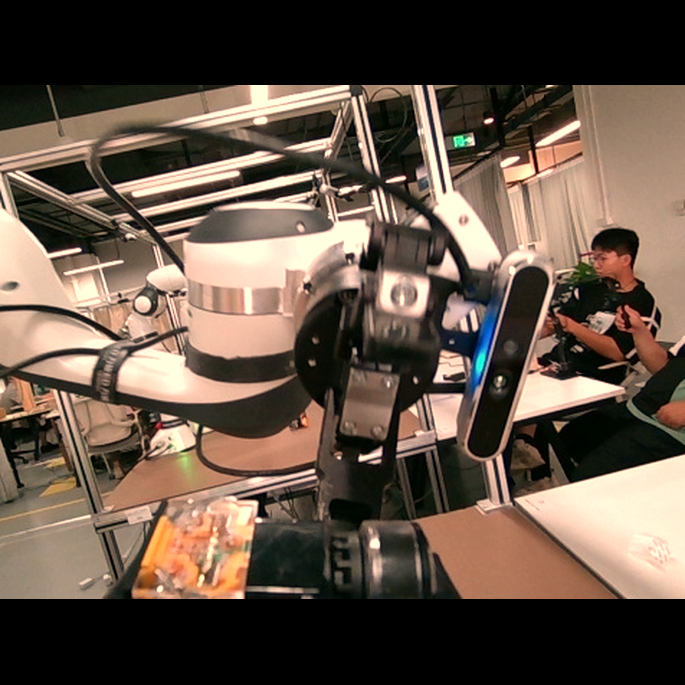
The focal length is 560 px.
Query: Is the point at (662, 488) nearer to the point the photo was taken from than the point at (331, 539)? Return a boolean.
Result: False
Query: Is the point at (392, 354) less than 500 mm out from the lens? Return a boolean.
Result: True
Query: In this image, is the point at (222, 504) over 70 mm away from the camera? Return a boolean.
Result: True
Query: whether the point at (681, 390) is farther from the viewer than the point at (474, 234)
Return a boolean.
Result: True
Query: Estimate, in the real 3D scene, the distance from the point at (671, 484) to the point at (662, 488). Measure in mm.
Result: ~32 mm
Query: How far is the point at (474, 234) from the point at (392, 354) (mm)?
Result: ~89 mm
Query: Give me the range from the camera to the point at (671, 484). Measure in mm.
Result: ~1218 mm
